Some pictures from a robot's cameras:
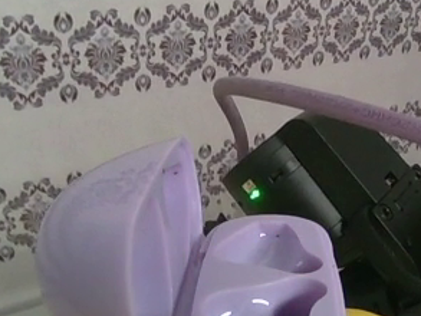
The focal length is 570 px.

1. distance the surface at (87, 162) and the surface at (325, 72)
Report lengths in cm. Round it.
24 cm
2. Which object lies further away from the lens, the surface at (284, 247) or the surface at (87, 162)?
The surface at (87, 162)
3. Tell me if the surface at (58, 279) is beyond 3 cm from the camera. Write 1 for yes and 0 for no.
1
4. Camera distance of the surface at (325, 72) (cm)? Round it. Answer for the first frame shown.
55 cm
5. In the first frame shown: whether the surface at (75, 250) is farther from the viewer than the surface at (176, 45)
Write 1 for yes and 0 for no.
0
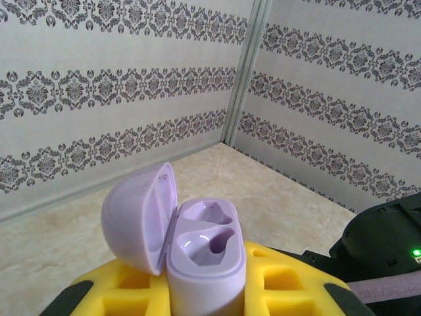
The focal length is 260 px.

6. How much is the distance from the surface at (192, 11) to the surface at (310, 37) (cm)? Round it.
32 cm
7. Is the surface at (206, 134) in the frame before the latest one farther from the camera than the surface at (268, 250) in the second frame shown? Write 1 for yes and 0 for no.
1
